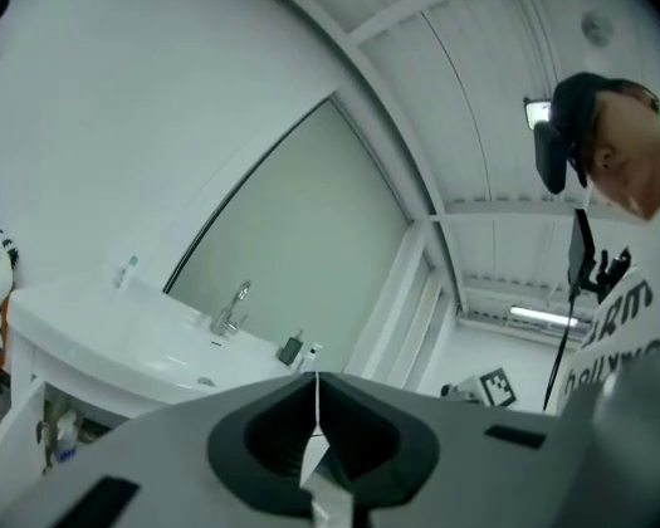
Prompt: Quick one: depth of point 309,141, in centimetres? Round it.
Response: 117 cm

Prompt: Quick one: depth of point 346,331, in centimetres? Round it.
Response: 156 cm

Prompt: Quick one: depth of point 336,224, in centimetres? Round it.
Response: 137 cm

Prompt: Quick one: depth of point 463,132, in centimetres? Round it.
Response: 130 cm

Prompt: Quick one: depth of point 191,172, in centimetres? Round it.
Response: 62 cm

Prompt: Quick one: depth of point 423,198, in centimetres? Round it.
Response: 191 cm

